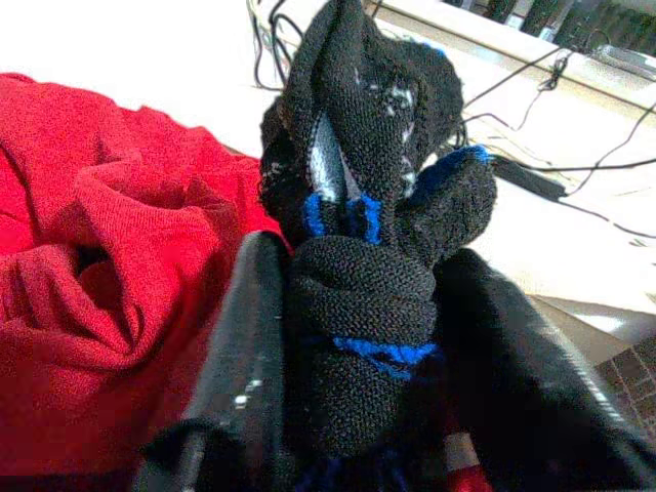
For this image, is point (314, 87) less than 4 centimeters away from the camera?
no
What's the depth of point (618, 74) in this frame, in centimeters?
approx. 63.2 centimeters
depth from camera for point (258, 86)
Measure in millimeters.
approx. 540 millimeters
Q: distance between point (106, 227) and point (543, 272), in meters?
approx. 0.315 meters
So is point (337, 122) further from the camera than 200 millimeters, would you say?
no
